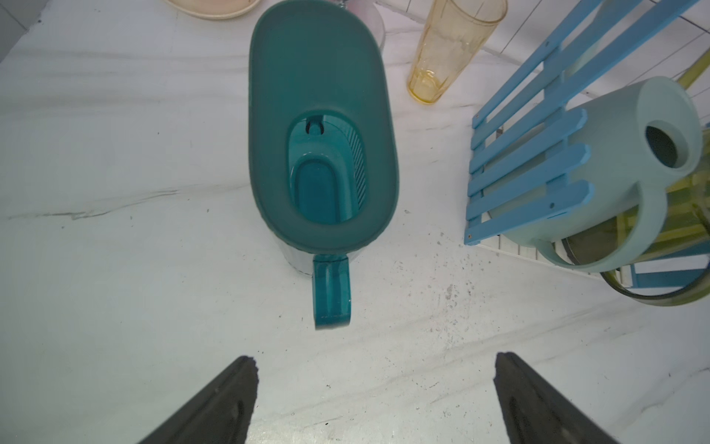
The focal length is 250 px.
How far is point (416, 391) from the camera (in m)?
0.293
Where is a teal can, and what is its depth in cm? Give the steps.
Location: (322, 77)
Edge pixels: (248, 169), (397, 156)
Apparent size = sqrt((397 - 248)^2 + (169 - 156)^2) = 150 px
Actual size ≈ 8.7 cm
Depth = focal length * actual size / apparent size = 250 * 8.7 / 150 = 14.5 cm
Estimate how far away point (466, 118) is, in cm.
40.8
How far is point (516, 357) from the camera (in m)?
0.086
